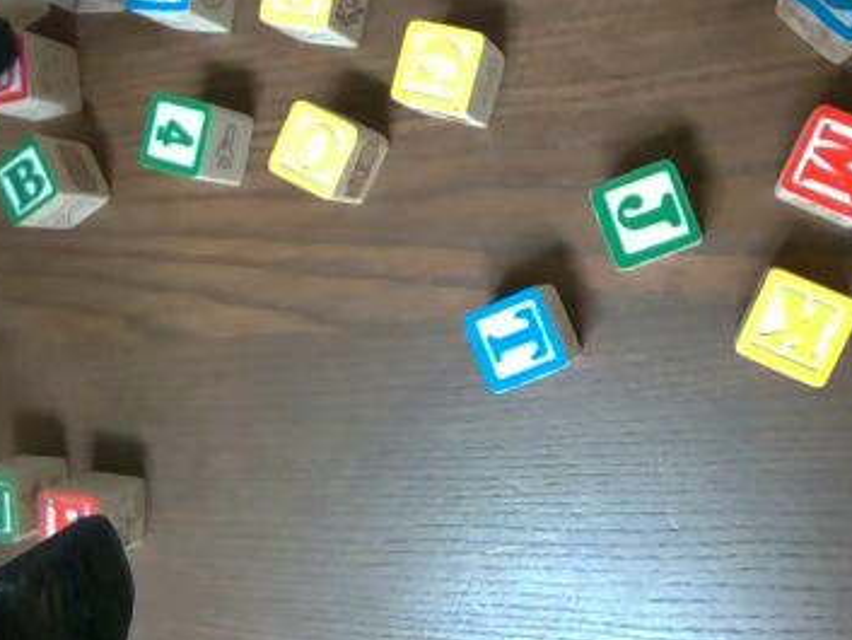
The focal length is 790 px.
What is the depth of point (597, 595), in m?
0.299
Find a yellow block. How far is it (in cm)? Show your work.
Pixel: (314, 150)
Endpoints: (299, 185), (330, 112)
Size in the image = sqrt((330 - 299)^2 + (185 - 112)^2) = 79 px
True size ≈ 3.0 cm
Distance = focal length * true size / size in the image = 790 * 3.0 / 79 = 30.0 cm
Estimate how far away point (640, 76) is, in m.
0.294
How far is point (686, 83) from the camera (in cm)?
28.9
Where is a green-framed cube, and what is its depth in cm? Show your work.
Pixel: (196, 146)
Endpoints: (189, 177), (206, 102)
Size in the image = sqrt((206 - 189)^2 + (177 - 102)^2) = 77 px
True size ≈ 3.1 cm
Distance = focal length * true size / size in the image = 790 * 3.1 / 77 = 31.8 cm
